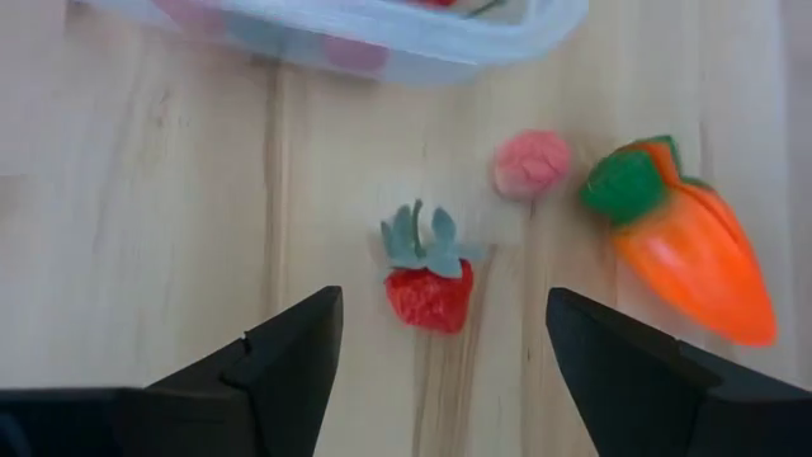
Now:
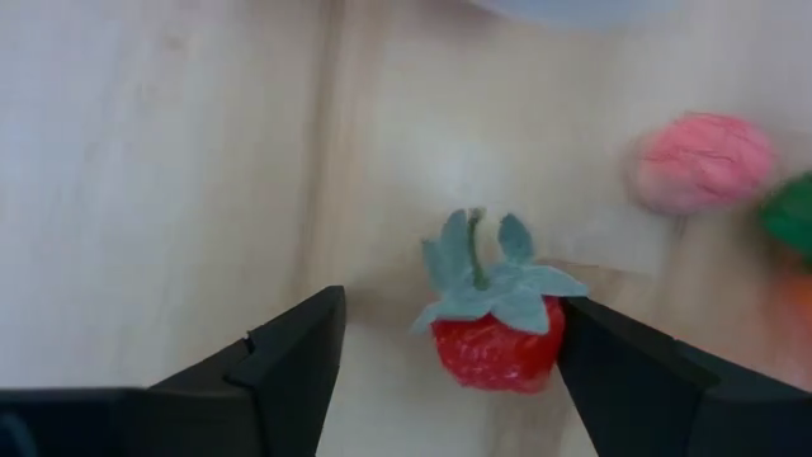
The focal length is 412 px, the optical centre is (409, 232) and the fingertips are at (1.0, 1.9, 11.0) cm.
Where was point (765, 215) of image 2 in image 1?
[583, 193]
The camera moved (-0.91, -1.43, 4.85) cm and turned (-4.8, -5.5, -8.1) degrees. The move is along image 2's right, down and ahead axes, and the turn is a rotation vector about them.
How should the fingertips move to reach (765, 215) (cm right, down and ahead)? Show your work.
Match in image 1: (583, 193)
Lens distortion: small
Without the rotation = (583, 193) rotated by (4.8, 5.5, 8.1) degrees = (640, 185)
Parallax in x = 640 - 765 = -125 px
Pixels from centre = 640 - 409 = 231 px
Depth = (focal length × move right - pixels from centre × move ahead) / parallax = (412 × (-0.91) - 231 × 4.85) / (-125) = (-374.92 - 1120.35) / (-125) = -1495.27 / (-125) = 12.0 cm
Right of the camera = (x - centre x) × depth / focal length = (765 - 409) × 12.0 / 412 = 10.4 cm
Down from the camera = (y - centre y) × depth / focal length = (215 - 232) × 12.0 / 412 = -0.5 cm
Offset = (right, down, depth) - fingertips = (10.4, -0.5, 12.0) - (1.0, 1.9, 11.0) = (9.4, -2.4, 1.0) cm
Is that point where the fingertips would close? no
